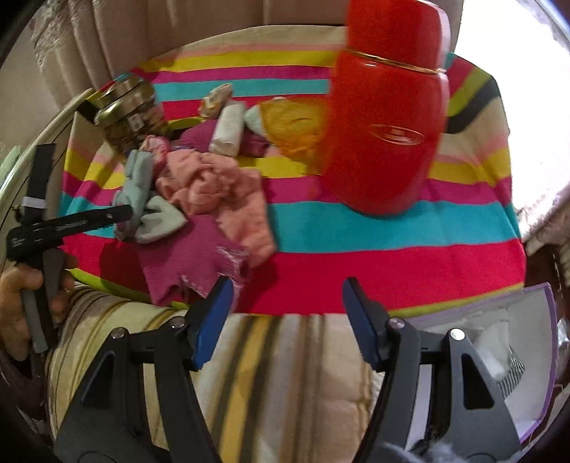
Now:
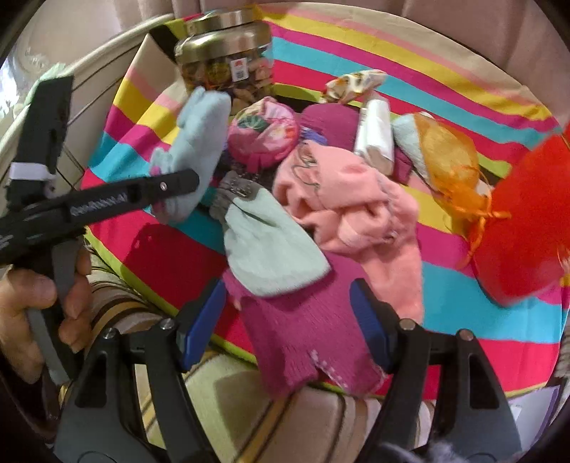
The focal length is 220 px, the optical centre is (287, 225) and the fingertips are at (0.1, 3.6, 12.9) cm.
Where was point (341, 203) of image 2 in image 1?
[184, 180]
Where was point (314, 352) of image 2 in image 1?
[183, 276]
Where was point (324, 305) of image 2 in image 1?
[186, 245]
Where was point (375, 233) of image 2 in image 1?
[207, 190]
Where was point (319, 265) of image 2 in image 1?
[178, 221]
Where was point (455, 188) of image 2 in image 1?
[290, 140]
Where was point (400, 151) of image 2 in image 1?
[254, 134]
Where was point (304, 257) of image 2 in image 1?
[171, 220]
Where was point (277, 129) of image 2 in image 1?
[156, 153]
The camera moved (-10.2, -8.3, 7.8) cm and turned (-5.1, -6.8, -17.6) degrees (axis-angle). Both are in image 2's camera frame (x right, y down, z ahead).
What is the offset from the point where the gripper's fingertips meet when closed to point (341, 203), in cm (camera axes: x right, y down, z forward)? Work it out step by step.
In image 1: (184, 180)
Lens distortion: too large to triangulate
Depth ~ 15.1 cm
Right of the camera = (x - centre x) * depth / focal length = (341 - 287) * 15.1 / 220 = 3.7 cm
Down from the camera = (y - centre y) * depth / focal length = (203 - 225) * 15.1 / 220 = -1.5 cm
Offset = (right, down, depth) - fingertips = (3.7, -1.5, 15.1) - (0.1, 3.6, 12.9) = (3.6, -5.1, 2.2) cm
Between the fingers? no
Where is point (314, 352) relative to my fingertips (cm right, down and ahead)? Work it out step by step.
In image 1: (183, 276)
Lens distortion: too large to triangulate
Depth ~ 12.7 cm
Right of the camera ~ 1.8 cm
Down from the camera ~ 8.3 cm
Offset = (right, down, depth) - fingertips = (1.8, 8.3, 12.7) - (0.1, 3.6, 12.9) = (1.7, 4.7, -0.2) cm
Between the fingers? no
